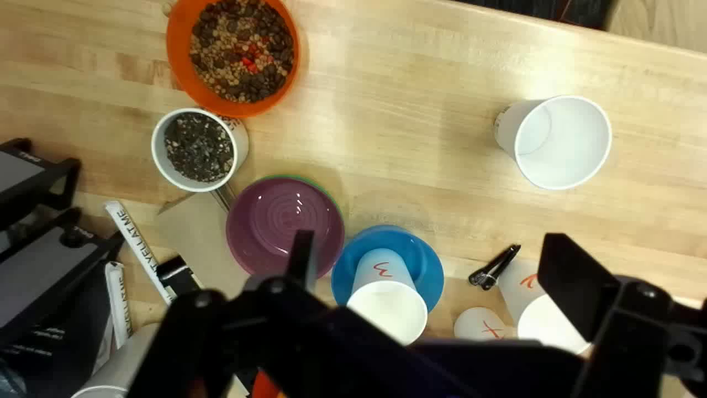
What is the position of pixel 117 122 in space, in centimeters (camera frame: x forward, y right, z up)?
(42.6, -24.9, 8.1)

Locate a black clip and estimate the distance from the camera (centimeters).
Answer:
(494, 268), 48.5 centimeters

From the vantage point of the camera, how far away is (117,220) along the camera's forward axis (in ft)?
1.484

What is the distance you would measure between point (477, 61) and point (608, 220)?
244 millimetres

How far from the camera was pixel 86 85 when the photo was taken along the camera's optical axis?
413 mm

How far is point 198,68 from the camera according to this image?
0.404m

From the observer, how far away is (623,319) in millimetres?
95

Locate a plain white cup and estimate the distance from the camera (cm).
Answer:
[565,146], 39.6 cm

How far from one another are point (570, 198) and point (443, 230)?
0.482 ft

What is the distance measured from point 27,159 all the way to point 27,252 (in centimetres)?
9.5

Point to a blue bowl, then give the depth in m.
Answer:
(422, 260), 0.449 m

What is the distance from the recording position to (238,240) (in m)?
0.439

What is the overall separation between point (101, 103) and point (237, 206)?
0.175 meters

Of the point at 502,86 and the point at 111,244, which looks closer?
the point at 502,86

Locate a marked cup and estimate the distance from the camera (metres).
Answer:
(381, 270), 0.408 metres

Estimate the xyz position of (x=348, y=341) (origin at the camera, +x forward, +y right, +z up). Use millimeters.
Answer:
(85, -1, -30)

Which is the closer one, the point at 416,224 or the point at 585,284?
the point at 585,284

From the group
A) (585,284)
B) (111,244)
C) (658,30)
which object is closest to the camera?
(585,284)

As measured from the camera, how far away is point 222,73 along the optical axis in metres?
0.405

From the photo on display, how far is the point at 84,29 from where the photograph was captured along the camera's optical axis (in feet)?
1.300

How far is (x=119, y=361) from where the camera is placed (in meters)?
0.444
